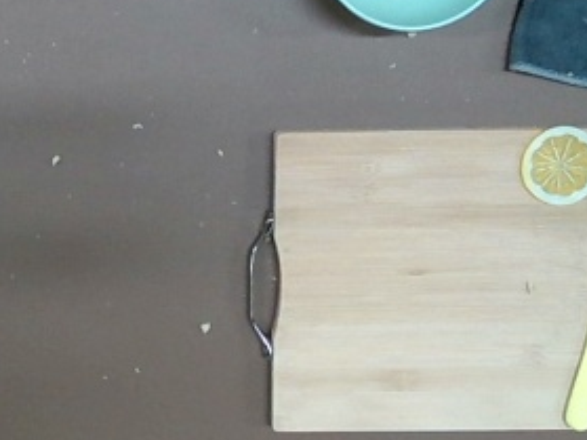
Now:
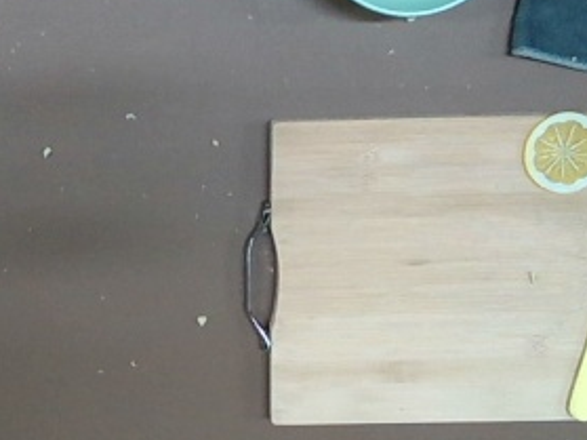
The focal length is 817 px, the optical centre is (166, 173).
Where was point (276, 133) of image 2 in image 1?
[280, 144]
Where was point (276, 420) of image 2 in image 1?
[278, 426]
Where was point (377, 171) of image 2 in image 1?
[378, 182]
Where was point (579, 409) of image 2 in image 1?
[576, 418]
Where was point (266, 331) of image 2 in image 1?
[268, 339]
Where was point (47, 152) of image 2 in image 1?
[55, 160]
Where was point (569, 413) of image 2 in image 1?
[565, 422]
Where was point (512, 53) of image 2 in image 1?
[509, 68]
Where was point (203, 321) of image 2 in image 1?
[206, 328]
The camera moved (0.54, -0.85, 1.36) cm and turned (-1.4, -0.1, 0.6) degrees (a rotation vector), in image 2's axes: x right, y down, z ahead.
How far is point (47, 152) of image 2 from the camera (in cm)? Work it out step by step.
Match in image 1: (55, 160)
Lens distortion: small
Without the rotation = (55, 160) rotated by (1.4, 0.1, -0.6) degrees = (56, 141)
Disparity in y = 141 - 152 = -11 px
Pixels from centre = 141 - 173 = -32 px
Depth = (focal length * move down - pixels from centre * move ahead) / disparity = (817 * (-0.85) - (-32) * 1.36) / (-11) = (-694.45 - (-43.52)) / (-11) = -650.93 / (-11) = 59.2 cm
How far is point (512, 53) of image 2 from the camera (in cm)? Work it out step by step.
Match in image 1: (509, 68)
Lens distortion: small
Without the rotation = (509, 68) rotated by (1.4, 0.1, -0.6) degrees = (511, 44)
Disparity in y = 44 - 53 = -9 px, too small to triangulate
Depth ~ 56.9 cm
